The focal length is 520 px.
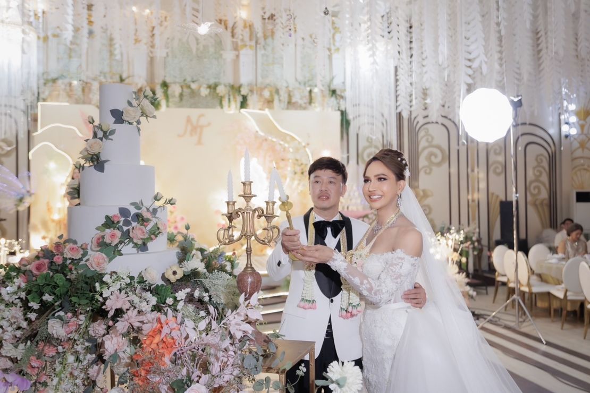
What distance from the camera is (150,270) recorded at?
2.28m

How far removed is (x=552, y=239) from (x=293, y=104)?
572cm

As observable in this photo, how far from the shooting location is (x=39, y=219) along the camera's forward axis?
26.0 feet

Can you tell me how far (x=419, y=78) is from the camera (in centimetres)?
764

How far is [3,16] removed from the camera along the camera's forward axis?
230 inches

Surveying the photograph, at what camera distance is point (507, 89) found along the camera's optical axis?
5000 mm

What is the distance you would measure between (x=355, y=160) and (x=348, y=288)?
649 centimetres

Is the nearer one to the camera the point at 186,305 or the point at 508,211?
the point at 186,305

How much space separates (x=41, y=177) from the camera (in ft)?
26.0

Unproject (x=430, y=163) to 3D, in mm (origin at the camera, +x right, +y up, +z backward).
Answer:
(2587, 635, -9867)

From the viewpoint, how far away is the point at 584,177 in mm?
10422

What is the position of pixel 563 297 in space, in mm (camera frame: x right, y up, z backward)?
(3277, -1235, -6293)

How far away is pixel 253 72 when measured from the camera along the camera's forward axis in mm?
8625

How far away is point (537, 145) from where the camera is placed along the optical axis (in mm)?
10352

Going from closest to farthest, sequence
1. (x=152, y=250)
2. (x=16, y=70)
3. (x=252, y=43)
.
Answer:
(x=152, y=250) < (x=16, y=70) < (x=252, y=43)

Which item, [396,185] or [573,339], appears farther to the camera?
[573,339]

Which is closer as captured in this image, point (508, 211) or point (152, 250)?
point (152, 250)

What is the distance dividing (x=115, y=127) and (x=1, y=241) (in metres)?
5.24

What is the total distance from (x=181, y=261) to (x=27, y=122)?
659 centimetres

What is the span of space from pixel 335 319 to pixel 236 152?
239 inches

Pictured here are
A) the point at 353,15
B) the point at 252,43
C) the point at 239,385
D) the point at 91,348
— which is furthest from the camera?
the point at 252,43

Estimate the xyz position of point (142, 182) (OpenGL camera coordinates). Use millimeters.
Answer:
(-780, 72, -2635)

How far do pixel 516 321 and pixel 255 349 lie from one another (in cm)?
518
